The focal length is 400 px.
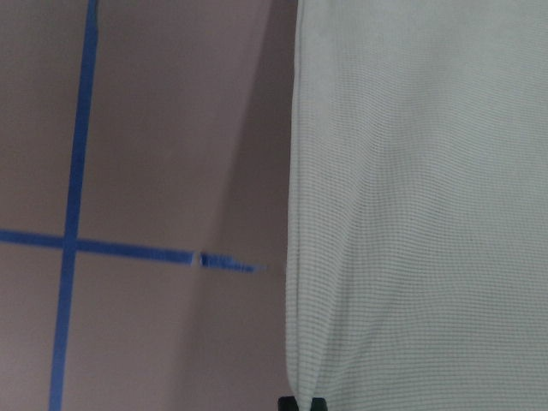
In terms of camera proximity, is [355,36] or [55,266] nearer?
[355,36]

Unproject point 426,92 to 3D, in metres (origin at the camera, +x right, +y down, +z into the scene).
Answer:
(0.093, -0.071, 0.244)

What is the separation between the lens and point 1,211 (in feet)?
1.001

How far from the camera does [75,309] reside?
1.013 ft

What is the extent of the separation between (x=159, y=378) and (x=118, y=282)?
8.2 centimetres

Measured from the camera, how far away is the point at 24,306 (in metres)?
0.310

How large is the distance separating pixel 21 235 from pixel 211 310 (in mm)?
157

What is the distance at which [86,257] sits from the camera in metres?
0.307

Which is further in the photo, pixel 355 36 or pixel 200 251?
pixel 200 251

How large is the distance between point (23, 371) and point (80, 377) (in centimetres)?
4.6

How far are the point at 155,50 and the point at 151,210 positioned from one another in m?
0.120

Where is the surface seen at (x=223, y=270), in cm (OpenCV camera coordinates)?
(-3.9, 4.8, 30.6)

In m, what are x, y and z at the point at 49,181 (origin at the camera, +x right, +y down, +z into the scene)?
(-0.171, -0.020, 0.303)

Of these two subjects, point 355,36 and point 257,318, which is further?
point 257,318

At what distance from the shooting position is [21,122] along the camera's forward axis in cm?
30.1

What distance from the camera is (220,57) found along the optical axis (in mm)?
298

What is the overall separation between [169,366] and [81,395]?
7.5cm

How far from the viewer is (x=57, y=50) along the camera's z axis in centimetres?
29.7

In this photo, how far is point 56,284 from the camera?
0.307 meters

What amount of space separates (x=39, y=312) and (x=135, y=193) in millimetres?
121

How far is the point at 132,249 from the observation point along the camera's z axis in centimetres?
30.6
